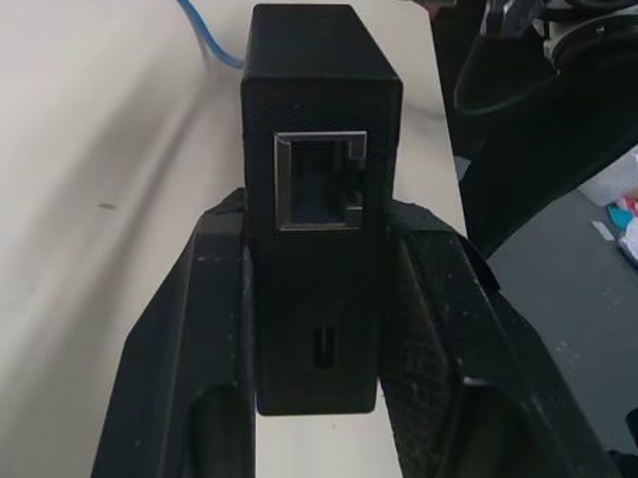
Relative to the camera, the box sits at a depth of 0.078 m.
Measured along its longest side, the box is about 0.074 m.
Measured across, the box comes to 0.019 m.
